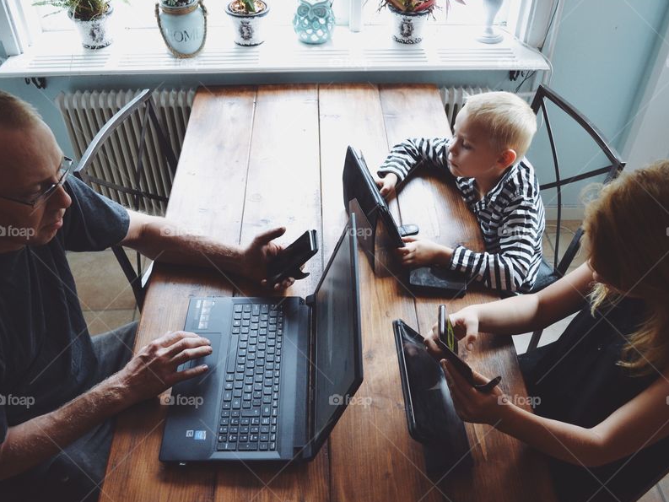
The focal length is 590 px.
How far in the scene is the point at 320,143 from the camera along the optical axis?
184cm

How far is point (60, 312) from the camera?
1.28 metres

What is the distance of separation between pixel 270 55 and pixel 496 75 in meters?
0.93

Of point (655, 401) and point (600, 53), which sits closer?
point (655, 401)

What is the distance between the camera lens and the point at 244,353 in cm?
121

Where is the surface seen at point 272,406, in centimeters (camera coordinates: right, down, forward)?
(-12, 30, 111)

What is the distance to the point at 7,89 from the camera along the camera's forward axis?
239 centimetres

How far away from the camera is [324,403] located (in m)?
1.02

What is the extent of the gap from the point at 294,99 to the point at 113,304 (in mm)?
1153

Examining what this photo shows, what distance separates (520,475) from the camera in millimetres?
1039

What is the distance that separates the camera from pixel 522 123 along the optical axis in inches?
62.0

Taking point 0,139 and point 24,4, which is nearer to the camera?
point 0,139

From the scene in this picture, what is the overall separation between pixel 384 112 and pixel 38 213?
4.03ft

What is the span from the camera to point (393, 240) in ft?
4.65

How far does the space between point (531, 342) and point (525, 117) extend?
0.67 metres

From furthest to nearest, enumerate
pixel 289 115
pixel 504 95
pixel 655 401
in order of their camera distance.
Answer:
pixel 289 115, pixel 504 95, pixel 655 401

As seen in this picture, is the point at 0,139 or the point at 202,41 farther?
the point at 202,41

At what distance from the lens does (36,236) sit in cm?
116

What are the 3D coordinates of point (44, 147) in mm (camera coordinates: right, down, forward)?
(-541, -194, 1091)

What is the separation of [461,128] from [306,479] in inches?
41.0

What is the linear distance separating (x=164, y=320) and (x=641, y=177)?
0.99m

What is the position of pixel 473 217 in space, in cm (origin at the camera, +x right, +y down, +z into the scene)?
(38, -9, 160)

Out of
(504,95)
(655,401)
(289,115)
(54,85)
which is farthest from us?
(54,85)
